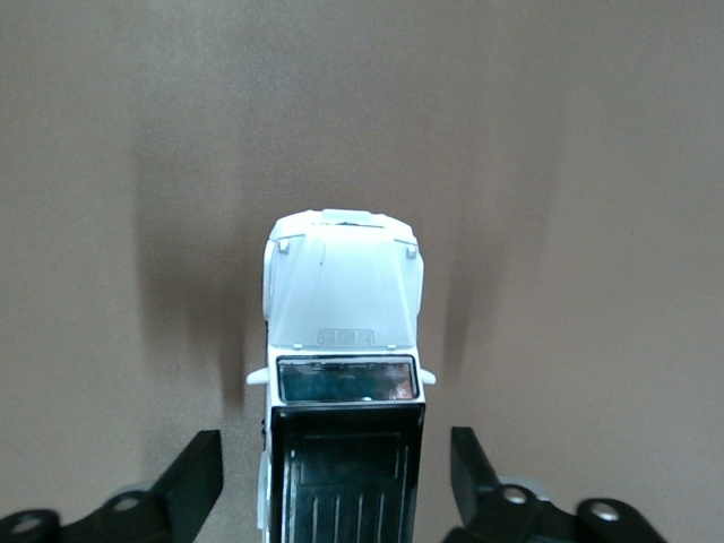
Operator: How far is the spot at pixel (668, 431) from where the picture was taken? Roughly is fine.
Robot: 20 centimetres
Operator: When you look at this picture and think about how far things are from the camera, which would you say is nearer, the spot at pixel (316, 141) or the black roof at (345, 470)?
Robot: The black roof at (345, 470)
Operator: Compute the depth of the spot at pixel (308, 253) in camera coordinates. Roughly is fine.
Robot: 12 centimetres
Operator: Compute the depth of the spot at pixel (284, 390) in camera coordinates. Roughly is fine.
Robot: 11 centimetres
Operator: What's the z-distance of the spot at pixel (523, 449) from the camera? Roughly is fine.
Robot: 19 centimetres
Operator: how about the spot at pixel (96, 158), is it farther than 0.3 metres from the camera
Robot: No
